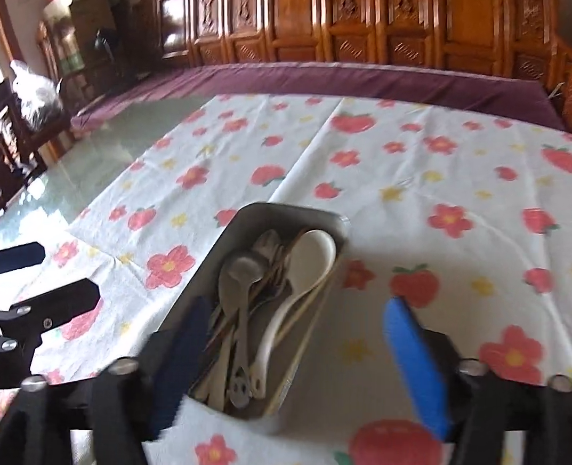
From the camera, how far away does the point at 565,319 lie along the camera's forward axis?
0.229 meters

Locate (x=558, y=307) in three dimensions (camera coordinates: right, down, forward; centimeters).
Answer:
(27.4, 7.9, 24.0)

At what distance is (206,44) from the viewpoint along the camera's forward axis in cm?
138.8

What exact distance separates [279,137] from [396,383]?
43.6 cm

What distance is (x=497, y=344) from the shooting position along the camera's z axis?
0.782ft

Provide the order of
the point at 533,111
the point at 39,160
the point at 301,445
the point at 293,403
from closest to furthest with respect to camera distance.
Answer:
1. the point at 301,445
2. the point at 293,403
3. the point at 533,111
4. the point at 39,160

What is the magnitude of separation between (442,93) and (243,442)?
971 millimetres

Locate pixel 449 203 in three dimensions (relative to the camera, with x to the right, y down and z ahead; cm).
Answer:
(20.2, -3.5, 37.2)

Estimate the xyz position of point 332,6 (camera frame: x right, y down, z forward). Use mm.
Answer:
(173, -879, 1048)

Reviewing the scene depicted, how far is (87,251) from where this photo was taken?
42.6 centimetres

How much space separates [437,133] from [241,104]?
42.7 centimetres

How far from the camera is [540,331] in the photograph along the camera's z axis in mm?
232

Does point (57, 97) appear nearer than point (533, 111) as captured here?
No

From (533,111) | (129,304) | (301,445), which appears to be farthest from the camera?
(533,111)

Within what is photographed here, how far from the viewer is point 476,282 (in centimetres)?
28.8

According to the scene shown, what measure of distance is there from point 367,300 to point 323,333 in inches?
2.10

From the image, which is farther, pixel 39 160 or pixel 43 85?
pixel 43 85

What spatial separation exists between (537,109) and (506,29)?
1.181 feet

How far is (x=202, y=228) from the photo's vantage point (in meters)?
0.417

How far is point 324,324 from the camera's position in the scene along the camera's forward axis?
0.959ft

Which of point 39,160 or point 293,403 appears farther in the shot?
point 39,160

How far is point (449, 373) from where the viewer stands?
7.3 centimetres

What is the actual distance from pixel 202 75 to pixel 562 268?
4.762ft
